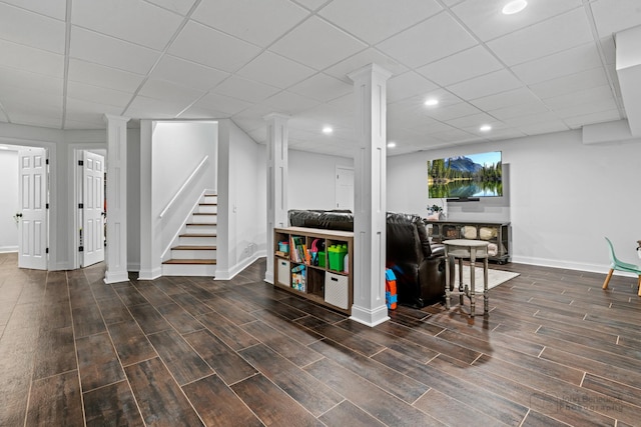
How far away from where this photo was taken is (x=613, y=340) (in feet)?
8.12

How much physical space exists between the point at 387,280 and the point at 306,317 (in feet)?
3.08

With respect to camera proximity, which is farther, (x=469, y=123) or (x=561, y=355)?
(x=469, y=123)

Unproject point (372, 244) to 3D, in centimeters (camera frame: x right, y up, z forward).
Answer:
(48, -29, 281)

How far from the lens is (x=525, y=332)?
2652 mm

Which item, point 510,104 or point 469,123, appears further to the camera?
point 469,123

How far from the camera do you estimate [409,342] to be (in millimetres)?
2455

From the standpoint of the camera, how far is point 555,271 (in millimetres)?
5051

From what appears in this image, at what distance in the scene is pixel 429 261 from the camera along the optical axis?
3350mm

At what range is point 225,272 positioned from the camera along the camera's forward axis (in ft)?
14.8

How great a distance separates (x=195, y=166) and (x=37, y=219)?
2.76 m

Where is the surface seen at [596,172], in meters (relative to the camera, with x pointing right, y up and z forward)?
(4.58, 0.68, 5.03)

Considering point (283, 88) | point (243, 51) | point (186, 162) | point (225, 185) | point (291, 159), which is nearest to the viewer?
point (243, 51)

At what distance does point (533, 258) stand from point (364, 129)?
4.87 metres

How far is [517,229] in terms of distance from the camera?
591 cm

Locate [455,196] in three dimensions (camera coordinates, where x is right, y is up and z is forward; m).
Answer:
(2.92, 0.37, 6.57)

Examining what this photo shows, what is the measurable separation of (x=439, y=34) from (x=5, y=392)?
3.73 m

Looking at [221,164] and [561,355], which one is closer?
[561,355]

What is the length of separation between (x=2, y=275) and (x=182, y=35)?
17.1ft

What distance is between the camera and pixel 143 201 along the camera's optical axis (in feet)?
15.1

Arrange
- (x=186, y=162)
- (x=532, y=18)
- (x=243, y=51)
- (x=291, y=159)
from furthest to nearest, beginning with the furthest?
1. (x=291, y=159)
2. (x=186, y=162)
3. (x=243, y=51)
4. (x=532, y=18)

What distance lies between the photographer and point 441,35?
91.6 inches

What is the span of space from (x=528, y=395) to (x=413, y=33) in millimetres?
2538
